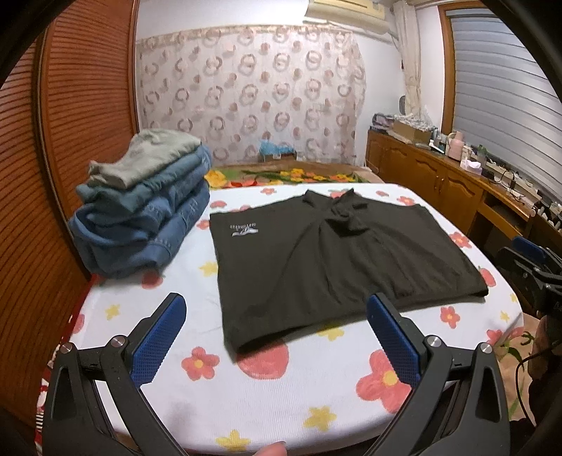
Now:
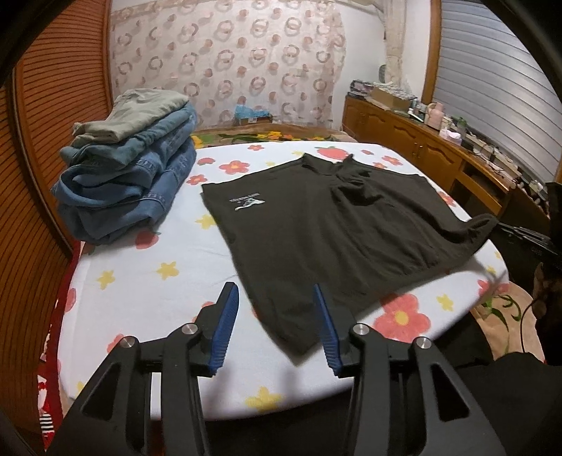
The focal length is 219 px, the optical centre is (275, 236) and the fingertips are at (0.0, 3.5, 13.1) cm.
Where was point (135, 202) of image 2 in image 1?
[142, 245]
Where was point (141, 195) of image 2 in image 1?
[148, 239]
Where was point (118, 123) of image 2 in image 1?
[127, 169]
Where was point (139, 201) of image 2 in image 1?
[146, 245]
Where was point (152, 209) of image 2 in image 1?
[158, 254]
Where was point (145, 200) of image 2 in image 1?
[151, 244]
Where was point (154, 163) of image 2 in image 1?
[161, 209]
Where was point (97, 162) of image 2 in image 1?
[108, 204]
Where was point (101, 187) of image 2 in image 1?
[112, 228]
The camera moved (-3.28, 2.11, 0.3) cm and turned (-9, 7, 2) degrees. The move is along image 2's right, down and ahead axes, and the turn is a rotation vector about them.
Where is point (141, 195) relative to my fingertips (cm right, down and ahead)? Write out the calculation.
Same point in image 1: (148, 239)
Lens distortion: too large to triangulate
Estimated depth ~ 22.2 cm
Right of the camera ~ -15.9 cm
Down from the camera ~ -5.0 cm
From the fingertips = (right, down, depth) - fingertips = (-15.9, -5.0, 22.2) - (0.0, 3.5, 13.1) = (-15.9, -8.5, 9.1) cm
If I closed now, would that point be between the fingertips? no
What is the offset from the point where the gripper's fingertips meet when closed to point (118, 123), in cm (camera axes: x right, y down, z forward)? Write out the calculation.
Same point in image 1: (127, 169)
Lens distortion: too large to triangulate
Estimated depth ~ 17.4 cm
Right of the camera ~ -17.8 cm
Down from the camera ~ -12.9 cm
From the fingertips = (right, down, depth) - fingertips = (-17.8, -12.9, 17.4) - (0.0, 3.5, 13.1) = (-17.8, -16.4, 4.3) cm
If I closed now, would that point be between the fingertips? no
